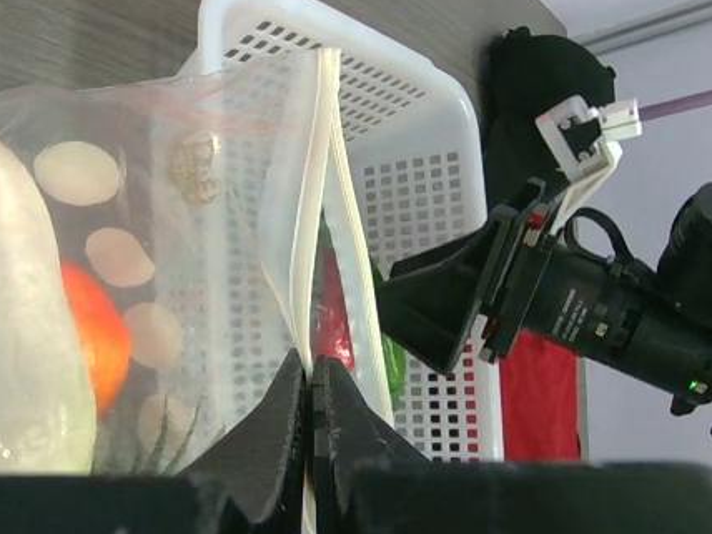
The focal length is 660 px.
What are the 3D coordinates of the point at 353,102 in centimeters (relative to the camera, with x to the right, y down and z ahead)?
(-0.2, -11.7, 46.6)

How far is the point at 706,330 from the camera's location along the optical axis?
0.320 m

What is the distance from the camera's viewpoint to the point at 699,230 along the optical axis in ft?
0.984

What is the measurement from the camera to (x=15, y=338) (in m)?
0.172

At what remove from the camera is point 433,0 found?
0.700 meters

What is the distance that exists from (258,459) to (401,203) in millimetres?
449

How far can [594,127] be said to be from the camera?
34.5 centimetres

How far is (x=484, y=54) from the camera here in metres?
0.780

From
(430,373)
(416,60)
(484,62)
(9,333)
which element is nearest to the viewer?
(9,333)

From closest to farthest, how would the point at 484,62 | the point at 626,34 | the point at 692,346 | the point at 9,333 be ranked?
the point at 9,333 < the point at 692,346 < the point at 484,62 < the point at 626,34

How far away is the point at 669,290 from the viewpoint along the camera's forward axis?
320 millimetres

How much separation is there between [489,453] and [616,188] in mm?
626

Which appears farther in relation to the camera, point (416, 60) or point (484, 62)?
point (484, 62)

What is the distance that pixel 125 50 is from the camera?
392 millimetres

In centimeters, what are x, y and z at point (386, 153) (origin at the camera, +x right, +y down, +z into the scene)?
(2.4, -9.1, 52.8)

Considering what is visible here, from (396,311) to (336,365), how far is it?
26.1 centimetres

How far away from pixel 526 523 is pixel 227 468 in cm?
5.4

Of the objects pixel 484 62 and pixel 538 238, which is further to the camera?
pixel 484 62

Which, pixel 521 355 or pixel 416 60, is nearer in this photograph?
pixel 416 60

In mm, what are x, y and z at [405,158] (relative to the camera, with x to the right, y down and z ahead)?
(38, -86, 522)

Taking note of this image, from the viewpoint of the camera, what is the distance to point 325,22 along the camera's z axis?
378mm

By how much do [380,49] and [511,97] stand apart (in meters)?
0.357

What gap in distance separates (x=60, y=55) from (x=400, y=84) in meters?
0.221
